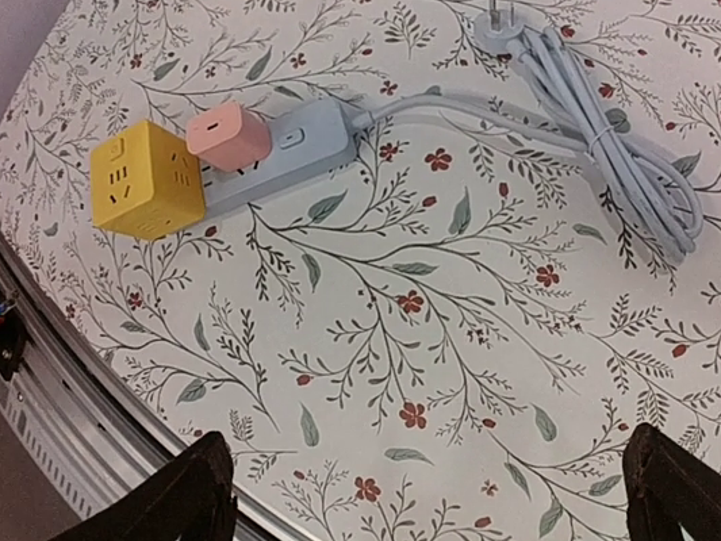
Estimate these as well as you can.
What is the separation between the fingertips and the floral cloth at pixel (392, 348)? I need it in centimetres. No need to be exact.
=> approx. 20 centimeters
